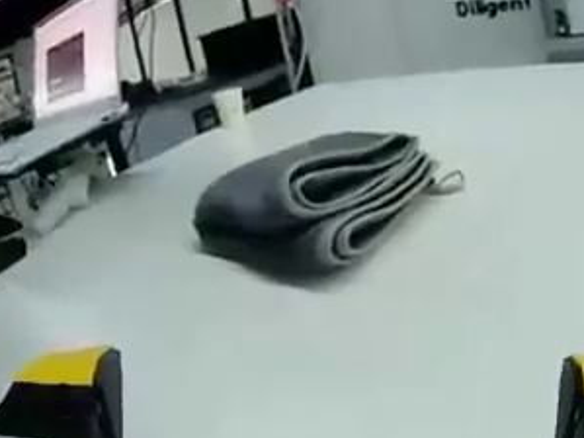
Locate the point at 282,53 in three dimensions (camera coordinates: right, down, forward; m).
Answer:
(-0.093, -1.325, 3.151)

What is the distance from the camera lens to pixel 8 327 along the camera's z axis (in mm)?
333

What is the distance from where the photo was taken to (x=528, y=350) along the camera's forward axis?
19.0cm

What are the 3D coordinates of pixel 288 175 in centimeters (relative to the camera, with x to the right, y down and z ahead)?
(-0.3, -3.2, 29.9)

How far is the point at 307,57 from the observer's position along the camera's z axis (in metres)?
2.936

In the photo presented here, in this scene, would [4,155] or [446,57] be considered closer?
[4,155]

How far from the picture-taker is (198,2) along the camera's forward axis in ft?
13.279

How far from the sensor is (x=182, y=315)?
30.8cm

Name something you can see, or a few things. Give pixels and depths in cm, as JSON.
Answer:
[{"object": "towel", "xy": [317, 196], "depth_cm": 31.0}]

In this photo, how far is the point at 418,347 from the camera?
22.2 centimetres

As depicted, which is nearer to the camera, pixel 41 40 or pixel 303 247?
pixel 303 247

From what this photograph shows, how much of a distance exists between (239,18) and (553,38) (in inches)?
122.91

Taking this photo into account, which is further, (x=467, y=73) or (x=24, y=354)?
(x=467, y=73)

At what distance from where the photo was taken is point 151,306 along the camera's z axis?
0.331m

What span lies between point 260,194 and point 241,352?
4.80 inches

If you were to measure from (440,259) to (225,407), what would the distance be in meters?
0.183

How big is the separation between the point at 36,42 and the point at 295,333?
2.959 ft

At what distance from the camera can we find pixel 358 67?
110.89 inches
